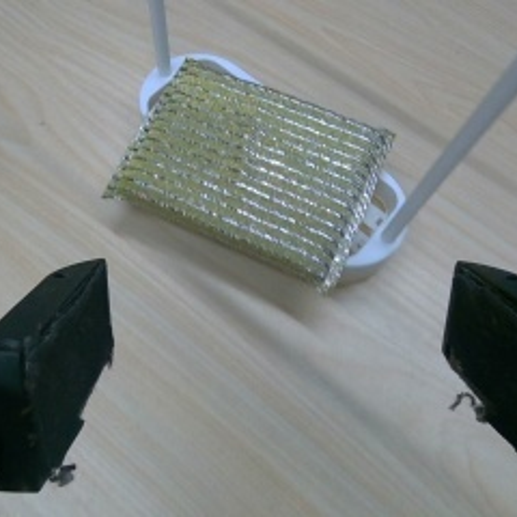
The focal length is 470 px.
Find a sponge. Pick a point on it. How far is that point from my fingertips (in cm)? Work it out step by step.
Where the fingertips would meet: pixel (273, 285), depth: about 11.2 cm
Sponge: pixel (255, 166), depth: about 23.2 cm
Forward = object depth - fingertip depth = 23.2 - 11.2 = 12.0 cm
Right of the fingertips: about 0.1 cm
Down from the fingertips: about -5.2 cm
Distance = sqrt(forward^2 + right^2 + down^2) = sqrt(12.0^2 + 0.1^2 + (-5.2)^2) = 13.1 cm
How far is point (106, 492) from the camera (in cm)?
21.1
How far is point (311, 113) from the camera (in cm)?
24.2
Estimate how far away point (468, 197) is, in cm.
27.4
